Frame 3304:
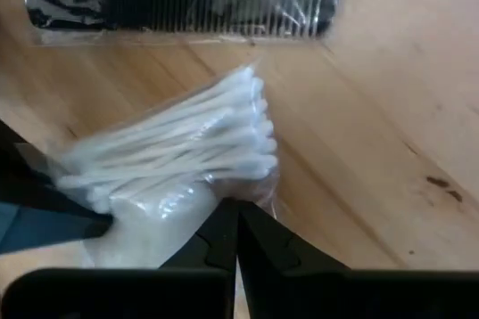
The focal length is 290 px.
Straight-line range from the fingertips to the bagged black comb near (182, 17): 3 inches.
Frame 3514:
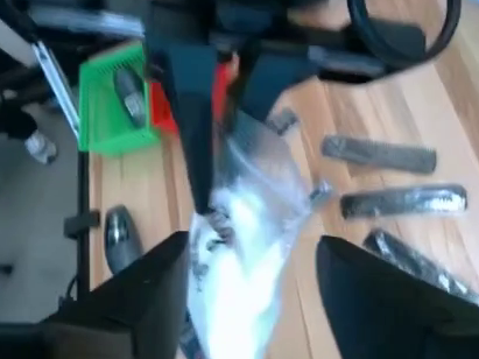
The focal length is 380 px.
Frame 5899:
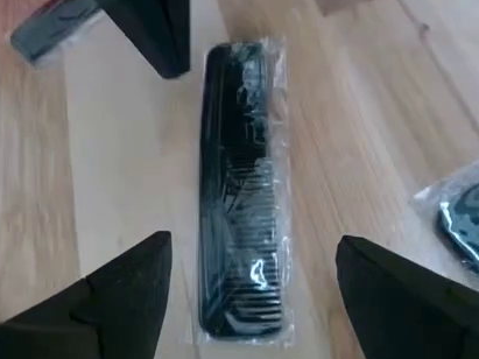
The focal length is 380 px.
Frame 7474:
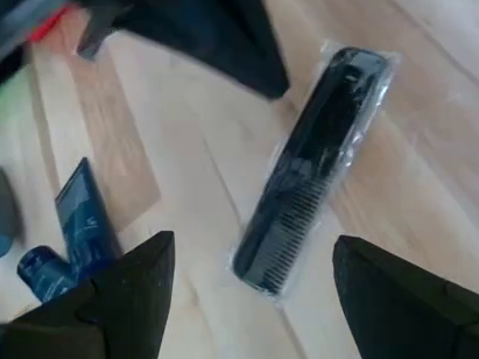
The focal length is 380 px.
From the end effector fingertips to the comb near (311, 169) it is 3 inches.
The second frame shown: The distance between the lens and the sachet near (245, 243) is 6 inches.
